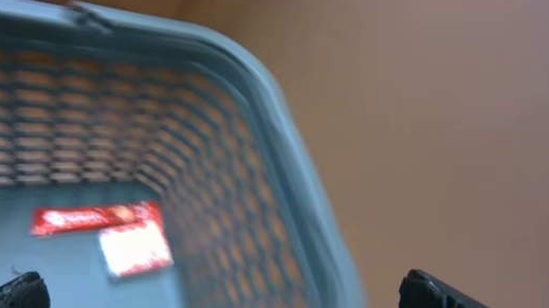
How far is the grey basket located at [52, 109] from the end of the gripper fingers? 308 mm
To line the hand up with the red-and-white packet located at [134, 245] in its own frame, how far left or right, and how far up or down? left 119 mm; down 210 mm
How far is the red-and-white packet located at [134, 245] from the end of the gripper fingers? 372 mm
